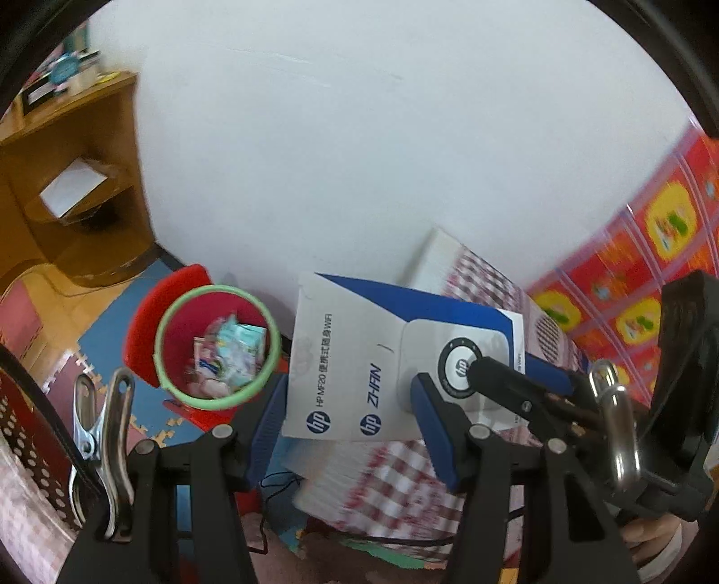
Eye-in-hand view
distance camera to point [450, 274]: 33.6 cm
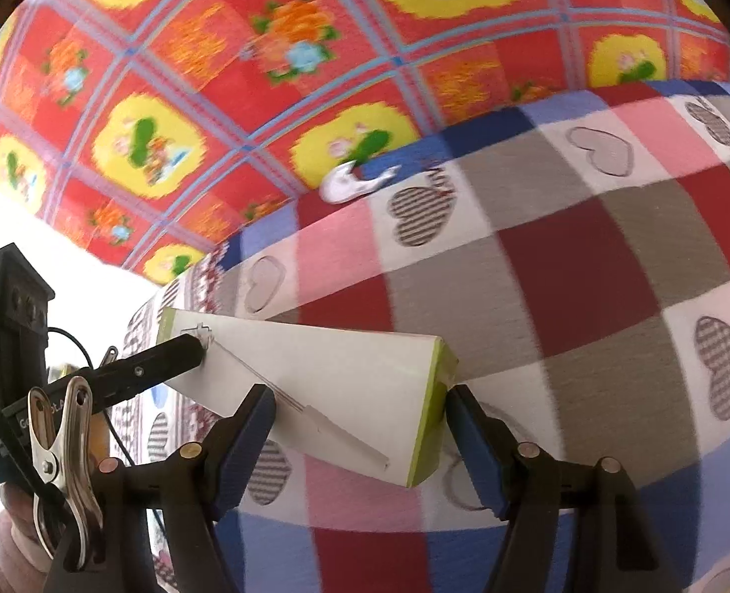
distance camera to point [444, 77]: 18.9 cm
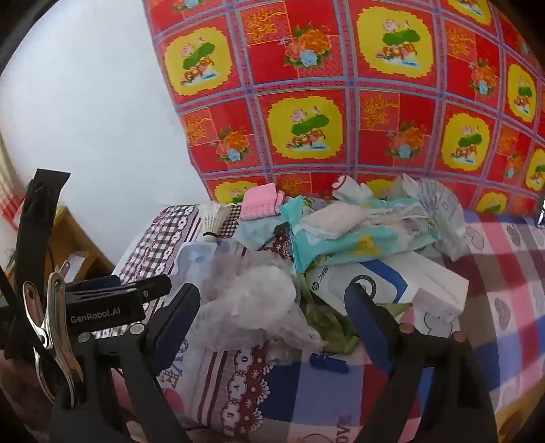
distance camera to point [281, 132]: 31.1 cm
